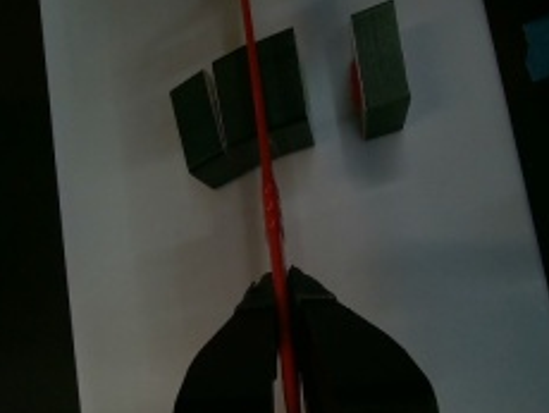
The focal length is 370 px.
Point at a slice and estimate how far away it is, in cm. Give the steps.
Location: (378, 68)
Edge pixels: (360, 72), (405, 67)
Span in pixels = √((405 - 360)² + (72 - 67)²) = 45 px
Physical span ≈ 2.0 cm
Distance = focal length · physical span / span in pixels = 370 · 2.0 / 45 = 16.4 cm
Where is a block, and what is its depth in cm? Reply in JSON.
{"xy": [242, 111], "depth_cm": 18.0}
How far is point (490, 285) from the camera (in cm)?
18.9
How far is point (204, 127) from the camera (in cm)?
18.6
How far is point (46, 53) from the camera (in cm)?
25.9
